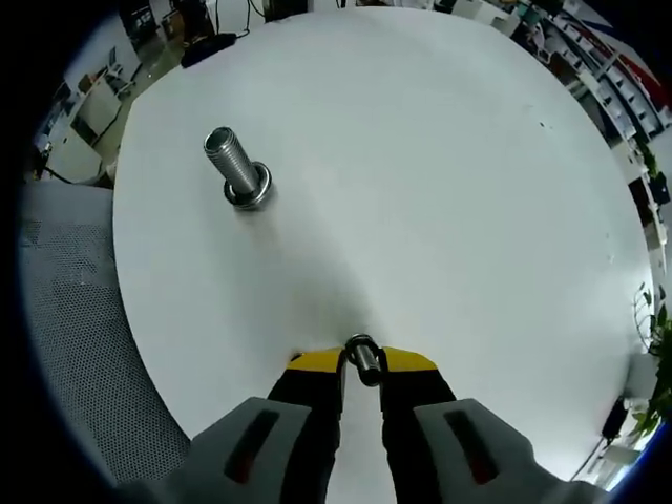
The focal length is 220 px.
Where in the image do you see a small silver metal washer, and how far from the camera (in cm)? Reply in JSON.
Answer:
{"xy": [362, 357], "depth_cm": 11.3}

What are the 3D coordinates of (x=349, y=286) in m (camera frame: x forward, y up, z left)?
(0.146, -0.022, 0.001)

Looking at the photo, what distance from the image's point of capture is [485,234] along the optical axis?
0.533 ft

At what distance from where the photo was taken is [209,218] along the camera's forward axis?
0.491 feet

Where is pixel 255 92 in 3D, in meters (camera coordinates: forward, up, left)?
(0.184, 0.178, 0.106)

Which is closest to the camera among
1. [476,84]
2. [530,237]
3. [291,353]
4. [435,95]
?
[291,353]

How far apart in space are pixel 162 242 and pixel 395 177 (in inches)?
8.18

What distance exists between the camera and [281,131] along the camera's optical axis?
0.171 metres

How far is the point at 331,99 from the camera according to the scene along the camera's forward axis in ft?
0.604

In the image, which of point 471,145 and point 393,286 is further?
point 471,145

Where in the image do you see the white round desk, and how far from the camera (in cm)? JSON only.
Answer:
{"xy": [441, 179], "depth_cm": 17.0}

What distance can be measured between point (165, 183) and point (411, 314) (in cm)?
25.1

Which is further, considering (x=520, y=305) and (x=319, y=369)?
(x=520, y=305)

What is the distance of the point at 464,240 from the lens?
160mm

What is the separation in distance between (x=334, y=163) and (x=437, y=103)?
14.9cm

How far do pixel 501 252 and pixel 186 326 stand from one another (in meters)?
0.264

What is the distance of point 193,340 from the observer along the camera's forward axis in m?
0.129

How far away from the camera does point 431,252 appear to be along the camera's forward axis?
0.155m

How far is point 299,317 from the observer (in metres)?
0.140

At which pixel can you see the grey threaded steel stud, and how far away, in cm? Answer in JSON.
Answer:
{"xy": [237, 168], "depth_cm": 11.1}
